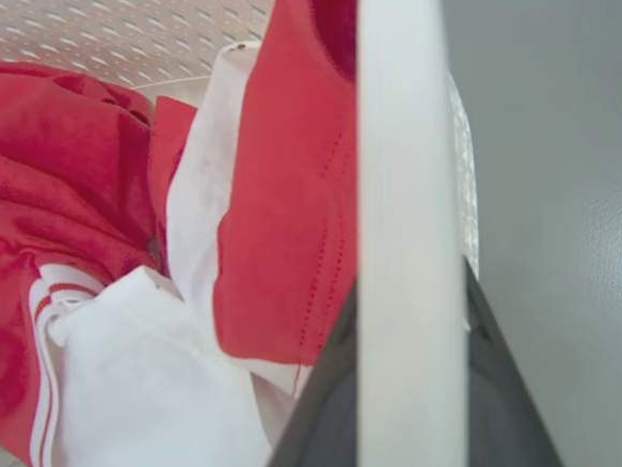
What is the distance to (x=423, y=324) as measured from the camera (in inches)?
2.53

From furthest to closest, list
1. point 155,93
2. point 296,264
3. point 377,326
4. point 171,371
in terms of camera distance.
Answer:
point 155,93, point 171,371, point 296,264, point 377,326

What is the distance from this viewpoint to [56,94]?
197mm

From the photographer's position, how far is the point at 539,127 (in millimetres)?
185

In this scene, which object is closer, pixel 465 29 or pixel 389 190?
pixel 389 190

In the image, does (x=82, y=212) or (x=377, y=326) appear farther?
(x=82, y=212)

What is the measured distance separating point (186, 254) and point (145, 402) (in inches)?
1.94

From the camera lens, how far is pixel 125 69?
22.0cm

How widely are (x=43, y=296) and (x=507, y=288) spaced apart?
0.520 feet

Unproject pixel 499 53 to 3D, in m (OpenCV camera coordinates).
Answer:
(0.073, -0.070, 0.194)

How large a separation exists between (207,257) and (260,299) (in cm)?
3.9

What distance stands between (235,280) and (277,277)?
0.045 feet

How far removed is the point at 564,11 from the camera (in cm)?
18.3

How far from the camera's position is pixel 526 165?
186 mm

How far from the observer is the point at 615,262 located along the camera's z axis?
0.557ft

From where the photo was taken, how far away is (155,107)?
222mm

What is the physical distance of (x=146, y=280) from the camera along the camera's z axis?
0.566 feet

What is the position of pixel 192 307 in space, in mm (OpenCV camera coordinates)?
(-35, 23, 168)

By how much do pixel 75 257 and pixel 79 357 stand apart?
33 millimetres

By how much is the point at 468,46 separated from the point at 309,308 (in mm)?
133

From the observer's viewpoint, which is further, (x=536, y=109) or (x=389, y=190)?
(x=536, y=109)

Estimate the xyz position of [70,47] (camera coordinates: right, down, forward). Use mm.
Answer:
(-90, -70, 210)

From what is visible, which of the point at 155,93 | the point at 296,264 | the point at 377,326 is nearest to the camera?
the point at 377,326
